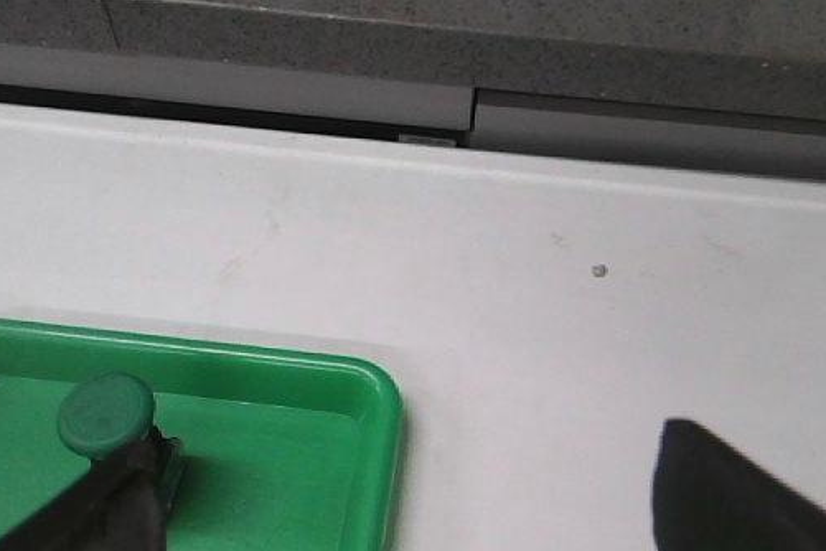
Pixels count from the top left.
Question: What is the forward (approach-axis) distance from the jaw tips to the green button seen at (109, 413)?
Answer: 19.2 cm

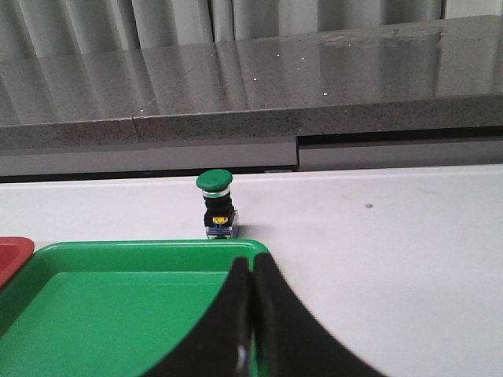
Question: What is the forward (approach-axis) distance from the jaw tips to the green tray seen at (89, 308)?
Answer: 19.8 cm

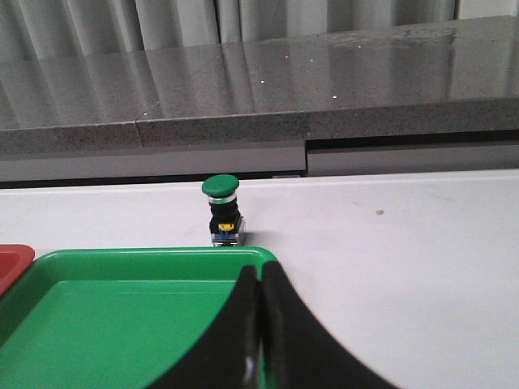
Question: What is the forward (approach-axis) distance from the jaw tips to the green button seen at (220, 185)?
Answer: 27.2 cm

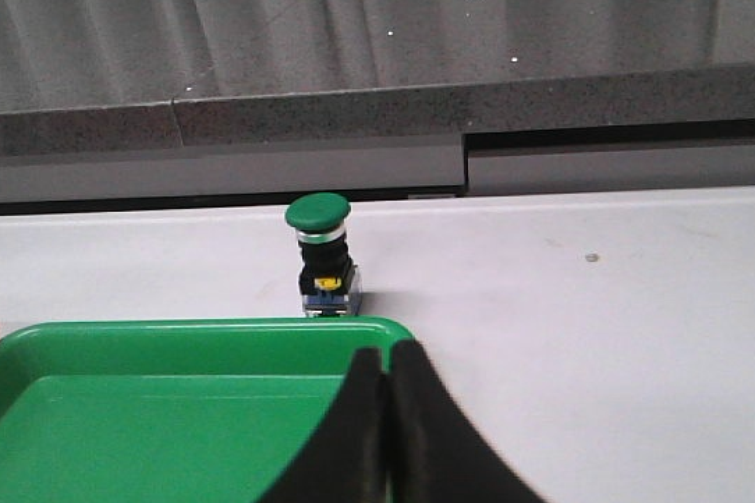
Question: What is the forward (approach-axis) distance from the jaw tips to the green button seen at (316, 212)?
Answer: 27.3 cm

